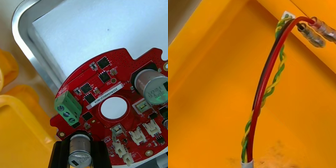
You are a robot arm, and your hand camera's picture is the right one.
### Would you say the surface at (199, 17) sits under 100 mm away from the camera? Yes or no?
No

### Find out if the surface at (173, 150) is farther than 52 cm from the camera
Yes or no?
No

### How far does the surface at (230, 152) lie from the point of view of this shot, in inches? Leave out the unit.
11.5

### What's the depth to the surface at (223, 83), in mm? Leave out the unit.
264

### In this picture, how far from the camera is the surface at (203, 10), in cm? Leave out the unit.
17.7

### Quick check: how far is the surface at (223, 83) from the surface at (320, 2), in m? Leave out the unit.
0.135

